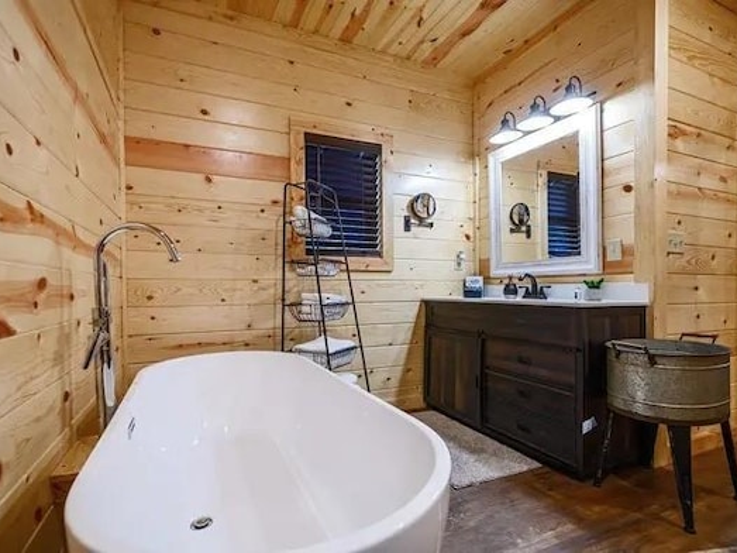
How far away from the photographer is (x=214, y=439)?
6.59ft

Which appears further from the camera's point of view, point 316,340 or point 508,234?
point 508,234

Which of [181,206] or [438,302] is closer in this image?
[181,206]

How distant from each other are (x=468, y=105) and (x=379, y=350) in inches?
82.8

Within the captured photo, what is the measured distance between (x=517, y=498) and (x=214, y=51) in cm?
294

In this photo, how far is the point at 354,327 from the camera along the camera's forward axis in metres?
2.85

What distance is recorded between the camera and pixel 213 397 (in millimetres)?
2114

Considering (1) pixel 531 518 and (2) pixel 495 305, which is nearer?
(1) pixel 531 518

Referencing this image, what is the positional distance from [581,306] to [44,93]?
7.22 ft

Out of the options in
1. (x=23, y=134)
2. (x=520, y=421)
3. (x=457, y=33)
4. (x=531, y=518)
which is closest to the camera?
(x=23, y=134)

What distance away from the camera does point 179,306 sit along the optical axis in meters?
2.37

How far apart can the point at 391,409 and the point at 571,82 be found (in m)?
2.31

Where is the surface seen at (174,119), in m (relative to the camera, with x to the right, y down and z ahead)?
(-1.17, -0.94, 2.36)

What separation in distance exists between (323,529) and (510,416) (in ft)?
4.42

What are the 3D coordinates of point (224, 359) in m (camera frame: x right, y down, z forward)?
(-0.79, 0.45, 2.19)

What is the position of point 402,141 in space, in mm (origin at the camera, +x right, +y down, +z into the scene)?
(246, -1004, 3035)

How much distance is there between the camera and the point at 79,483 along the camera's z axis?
77 cm

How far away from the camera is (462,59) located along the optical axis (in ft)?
10.1

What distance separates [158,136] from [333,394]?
1.84m

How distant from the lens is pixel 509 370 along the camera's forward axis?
7.68ft

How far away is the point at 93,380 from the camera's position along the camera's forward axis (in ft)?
5.37

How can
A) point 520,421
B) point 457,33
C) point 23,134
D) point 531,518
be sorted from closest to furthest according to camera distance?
1. point 23,134
2. point 531,518
3. point 520,421
4. point 457,33

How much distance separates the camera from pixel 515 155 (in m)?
2.96
